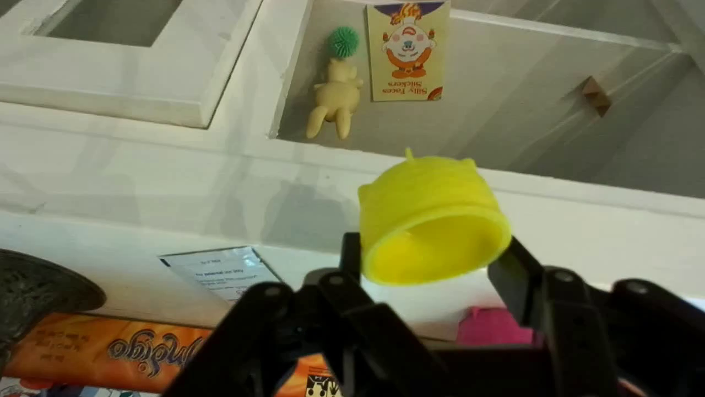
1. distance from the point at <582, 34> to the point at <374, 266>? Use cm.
~53.0 cm
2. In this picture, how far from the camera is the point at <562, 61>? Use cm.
~55.1 cm
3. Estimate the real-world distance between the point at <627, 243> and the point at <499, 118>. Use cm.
~42.2 cm
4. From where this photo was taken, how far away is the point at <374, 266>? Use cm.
~14.5 cm
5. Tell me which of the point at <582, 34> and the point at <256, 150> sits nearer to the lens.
the point at <256, 150>
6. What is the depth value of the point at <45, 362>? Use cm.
~30.5 cm
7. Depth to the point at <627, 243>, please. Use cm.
~24.9 cm
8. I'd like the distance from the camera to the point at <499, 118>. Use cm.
~63.7 cm
